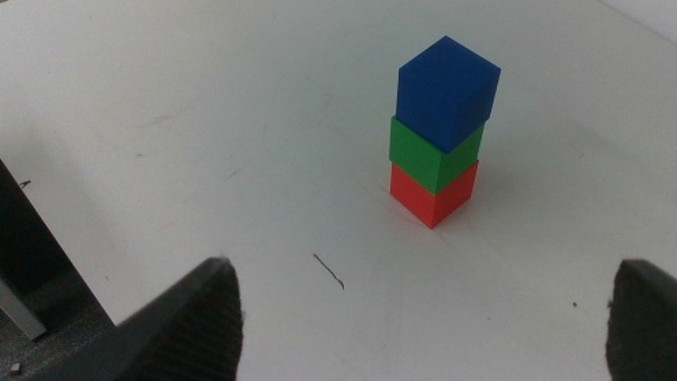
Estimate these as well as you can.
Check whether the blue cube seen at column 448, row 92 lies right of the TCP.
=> yes
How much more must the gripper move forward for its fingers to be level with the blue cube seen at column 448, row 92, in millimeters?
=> ~285 mm
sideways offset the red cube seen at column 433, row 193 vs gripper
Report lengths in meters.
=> 0.022 m to the right
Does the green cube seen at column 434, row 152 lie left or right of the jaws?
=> right
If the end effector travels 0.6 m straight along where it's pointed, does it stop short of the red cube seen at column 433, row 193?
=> no
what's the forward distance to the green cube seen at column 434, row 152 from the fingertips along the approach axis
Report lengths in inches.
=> ~12.1 in
